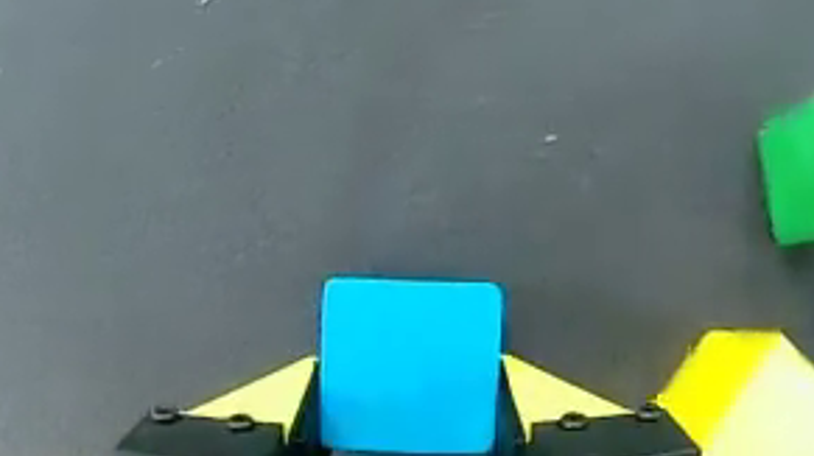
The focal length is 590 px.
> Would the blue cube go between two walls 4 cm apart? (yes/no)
Yes.
